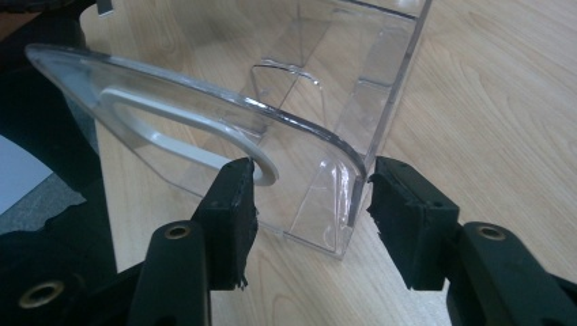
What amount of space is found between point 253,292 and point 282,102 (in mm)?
163

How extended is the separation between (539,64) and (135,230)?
0.36 metres

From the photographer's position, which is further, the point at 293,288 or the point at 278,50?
the point at 278,50

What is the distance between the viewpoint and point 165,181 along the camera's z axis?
9.78 inches

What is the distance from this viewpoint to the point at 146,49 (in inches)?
13.69

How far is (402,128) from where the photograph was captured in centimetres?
24.0

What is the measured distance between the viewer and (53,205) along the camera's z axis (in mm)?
1011

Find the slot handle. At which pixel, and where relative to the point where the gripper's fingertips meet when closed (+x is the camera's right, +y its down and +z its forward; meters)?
[184,133], offset (-0.104, -0.036, 0.159)

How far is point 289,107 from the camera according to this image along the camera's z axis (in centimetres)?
26.9

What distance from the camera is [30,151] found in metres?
0.40

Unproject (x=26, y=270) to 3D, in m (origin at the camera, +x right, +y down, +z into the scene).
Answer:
(-0.242, 0.100, 0.272)

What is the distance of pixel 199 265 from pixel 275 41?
0.992 ft

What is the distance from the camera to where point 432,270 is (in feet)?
0.24

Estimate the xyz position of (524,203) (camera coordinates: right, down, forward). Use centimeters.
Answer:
(15.9, 2.6, 19.6)

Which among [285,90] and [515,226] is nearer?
[515,226]

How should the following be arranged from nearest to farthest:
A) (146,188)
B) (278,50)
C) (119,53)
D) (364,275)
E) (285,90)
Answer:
(364,275) < (146,188) < (285,90) < (278,50) < (119,53)

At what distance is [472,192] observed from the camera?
205mm

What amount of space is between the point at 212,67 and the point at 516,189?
28.8 centimetres
